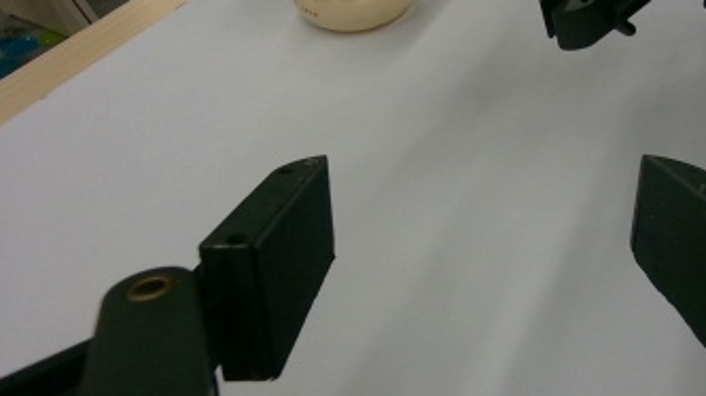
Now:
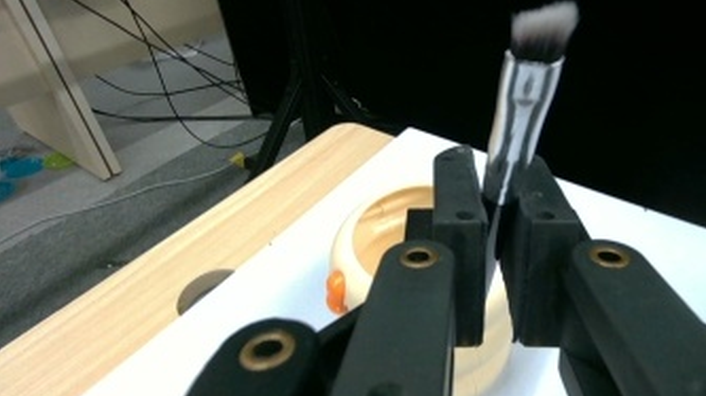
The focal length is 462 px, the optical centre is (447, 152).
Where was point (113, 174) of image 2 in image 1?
hidden
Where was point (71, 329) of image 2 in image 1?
[93, 37]
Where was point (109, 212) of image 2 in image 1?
hidden
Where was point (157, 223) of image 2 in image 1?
hidden
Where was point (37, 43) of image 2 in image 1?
out of view
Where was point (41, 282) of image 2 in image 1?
hidden
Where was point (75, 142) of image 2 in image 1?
[62, 14]
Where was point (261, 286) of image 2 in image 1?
out of view
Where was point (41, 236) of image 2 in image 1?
hidden
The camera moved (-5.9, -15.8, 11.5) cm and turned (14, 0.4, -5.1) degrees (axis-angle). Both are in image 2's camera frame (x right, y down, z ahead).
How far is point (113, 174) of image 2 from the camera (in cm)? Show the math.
In image 1: hidden, so can't triangulate
Estimated depth ≈ 148.4 cm
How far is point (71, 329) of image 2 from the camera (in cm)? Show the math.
In image 1: (93, 37)
Lens distortion: small
Without the rotation = (93, 37) rotated by (-14, -0.4, 5.1) degrees = (108, 122)
Shift in y = 122 − 329 = -207 px
Pixels from centre = 122 − 152 = -30 px
Depth = (focal length × move down − pixels from centre × move ahead) ÷ shift = (462 × (-15.8) − (-30) × 11.5) ÷ (-207) = (-7299.6 − (-345)) ÷ (-207) = -6954.6 ÷ (-207) = 33.6 cm
